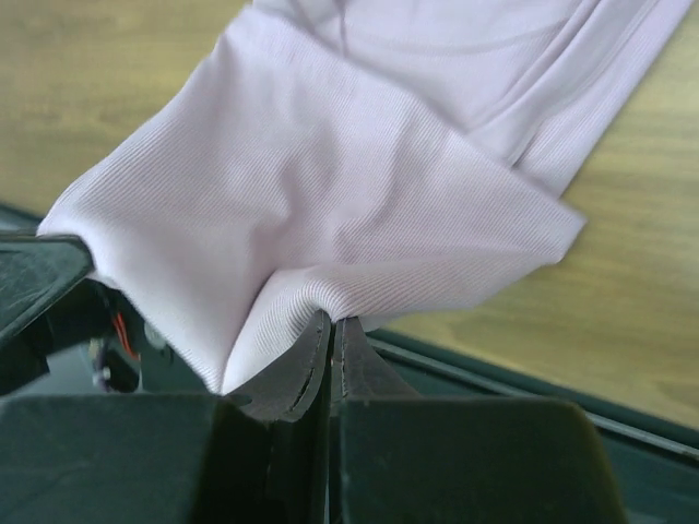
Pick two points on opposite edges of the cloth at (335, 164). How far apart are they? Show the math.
Real span ~ 24.8 cm
Opposite edges: (91, 250), (658, 52)
Span in pixels = sqrt((658 - 91)**2 + (250 - 52)**2) = 601 px
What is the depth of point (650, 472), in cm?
22.4
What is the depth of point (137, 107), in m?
0.338
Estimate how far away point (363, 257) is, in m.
0.242
